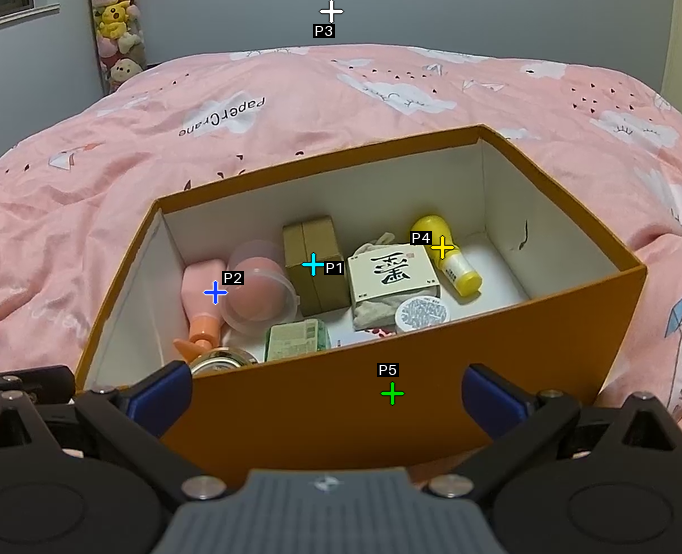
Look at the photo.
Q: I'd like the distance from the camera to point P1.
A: approx. 0.317 m
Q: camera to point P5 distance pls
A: approx. 0.187 m
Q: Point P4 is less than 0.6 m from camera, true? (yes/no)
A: yes
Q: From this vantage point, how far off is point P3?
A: approx. 1.757 m
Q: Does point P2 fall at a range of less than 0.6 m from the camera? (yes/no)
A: yes
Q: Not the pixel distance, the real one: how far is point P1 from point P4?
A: approx. 0.111 m
